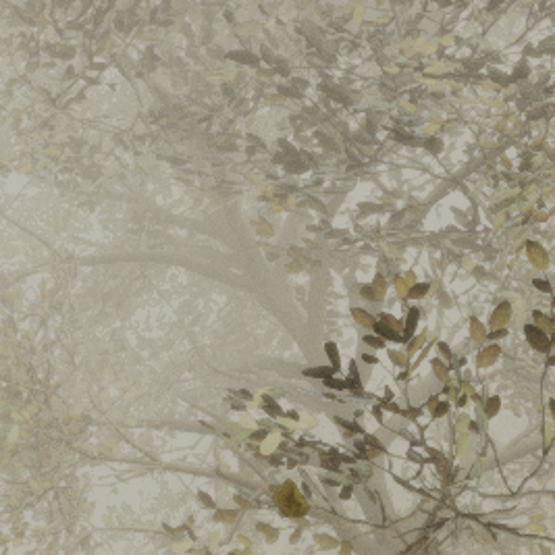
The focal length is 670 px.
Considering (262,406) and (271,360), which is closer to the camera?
(262,406)

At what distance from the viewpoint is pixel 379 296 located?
3713 millimetres

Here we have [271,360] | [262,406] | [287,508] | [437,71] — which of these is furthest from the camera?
[271,360]

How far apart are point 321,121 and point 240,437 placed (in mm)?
3352

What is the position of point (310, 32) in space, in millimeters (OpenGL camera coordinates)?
(200, 1746, -4764)

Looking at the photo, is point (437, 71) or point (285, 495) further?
point (437, 71)

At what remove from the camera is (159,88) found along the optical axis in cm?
795

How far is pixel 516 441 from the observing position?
29.2ft

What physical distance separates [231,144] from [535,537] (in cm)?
385

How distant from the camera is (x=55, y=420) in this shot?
20.8 ft

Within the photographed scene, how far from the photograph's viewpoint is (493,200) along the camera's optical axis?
4191 mm

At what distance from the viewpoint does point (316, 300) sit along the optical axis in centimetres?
889

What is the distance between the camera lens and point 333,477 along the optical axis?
4524mm

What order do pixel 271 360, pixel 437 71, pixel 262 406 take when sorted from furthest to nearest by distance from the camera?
1. pixel 271 360
2. pixel 437 71
3. pixel 262 406

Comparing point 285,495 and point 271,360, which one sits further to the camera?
point 271,360

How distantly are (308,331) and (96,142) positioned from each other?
146 inches

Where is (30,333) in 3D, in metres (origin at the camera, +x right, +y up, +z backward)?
(-2.79, -0.62, -7.12)

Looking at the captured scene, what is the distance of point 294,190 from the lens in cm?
596

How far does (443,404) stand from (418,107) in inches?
165

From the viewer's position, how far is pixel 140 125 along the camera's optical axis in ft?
35.7

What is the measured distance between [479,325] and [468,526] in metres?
1.19

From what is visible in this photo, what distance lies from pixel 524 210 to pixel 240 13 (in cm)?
881

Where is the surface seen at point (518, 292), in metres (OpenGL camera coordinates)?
(2.94, -0.17, -8.89)
